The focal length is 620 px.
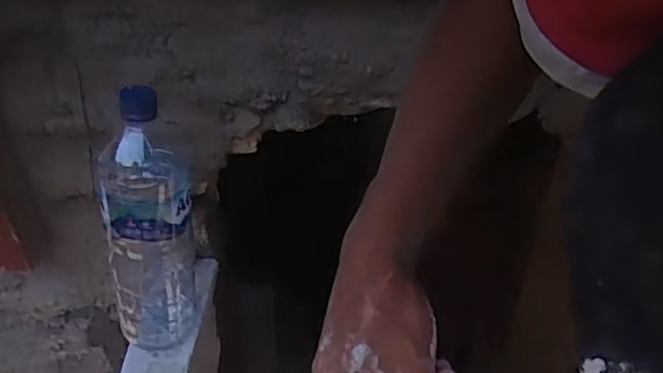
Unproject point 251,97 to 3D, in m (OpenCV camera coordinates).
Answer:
(-0.089, -0.099, 0.693)

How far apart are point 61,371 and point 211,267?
434 millimetres

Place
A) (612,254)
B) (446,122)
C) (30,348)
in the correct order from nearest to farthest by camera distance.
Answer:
(612,254)
(446,122)
(30,348)

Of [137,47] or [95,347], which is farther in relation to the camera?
[95,347]

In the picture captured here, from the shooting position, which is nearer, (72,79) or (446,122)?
(446,122)

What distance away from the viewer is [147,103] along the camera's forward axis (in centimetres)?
54.1

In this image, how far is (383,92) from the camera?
680mm

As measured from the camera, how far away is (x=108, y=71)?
67.5cm

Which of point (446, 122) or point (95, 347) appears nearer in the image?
point (446, 122)

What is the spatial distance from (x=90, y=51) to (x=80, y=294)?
1.366ft

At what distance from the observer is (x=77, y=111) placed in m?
0.722

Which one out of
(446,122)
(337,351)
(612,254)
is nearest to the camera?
(612,254)

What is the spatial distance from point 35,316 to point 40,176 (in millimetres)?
287

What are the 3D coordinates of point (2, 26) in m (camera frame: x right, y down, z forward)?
(-0.327, -0.159, 0.615)

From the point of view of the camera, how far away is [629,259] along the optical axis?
27.3cm

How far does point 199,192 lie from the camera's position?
816mm

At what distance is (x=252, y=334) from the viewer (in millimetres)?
1591

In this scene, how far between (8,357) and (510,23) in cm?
98.5

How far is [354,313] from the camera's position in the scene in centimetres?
35.7

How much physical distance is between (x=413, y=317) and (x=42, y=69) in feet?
1.703

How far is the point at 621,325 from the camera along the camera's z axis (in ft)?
0.977

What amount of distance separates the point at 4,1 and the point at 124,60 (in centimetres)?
12.4

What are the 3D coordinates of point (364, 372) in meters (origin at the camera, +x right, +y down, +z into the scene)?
(0.018, 0.104, 0.345)
